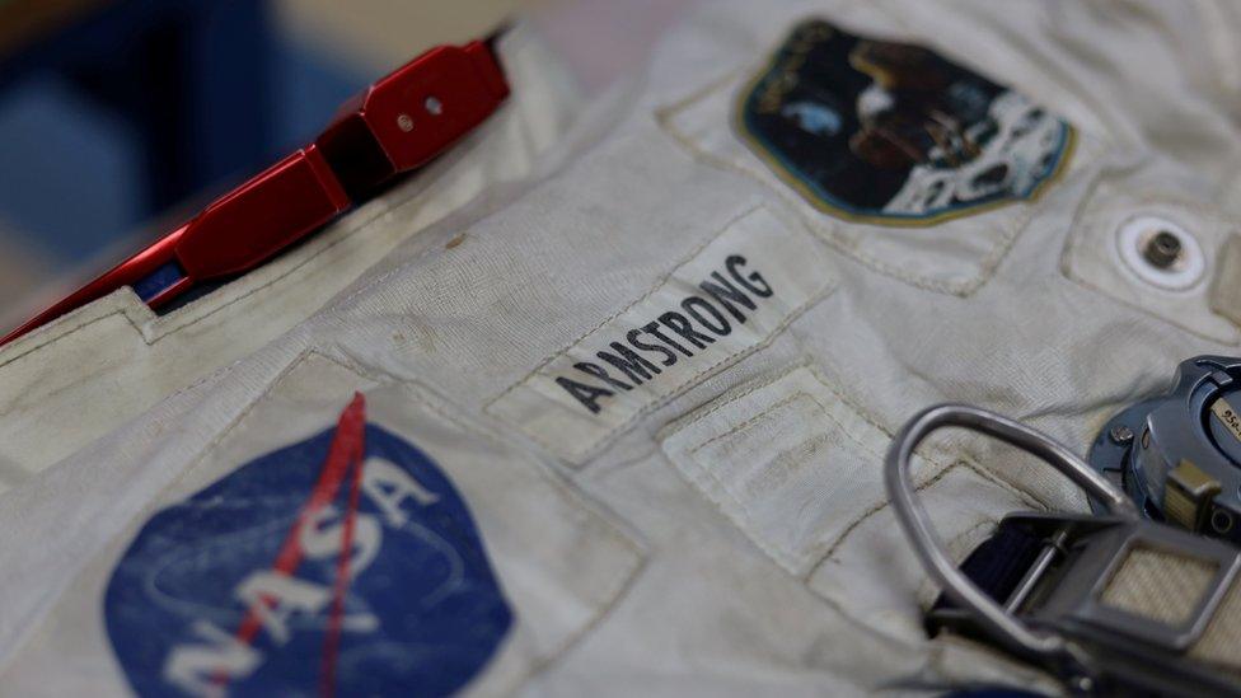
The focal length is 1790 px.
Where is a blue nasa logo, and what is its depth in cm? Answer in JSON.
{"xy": [310, 579], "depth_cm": 42.3}
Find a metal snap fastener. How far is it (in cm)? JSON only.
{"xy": [1161, 252], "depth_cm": 55.5}
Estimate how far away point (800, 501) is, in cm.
47.4
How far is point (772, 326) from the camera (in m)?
0.512
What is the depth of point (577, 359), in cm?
48.1
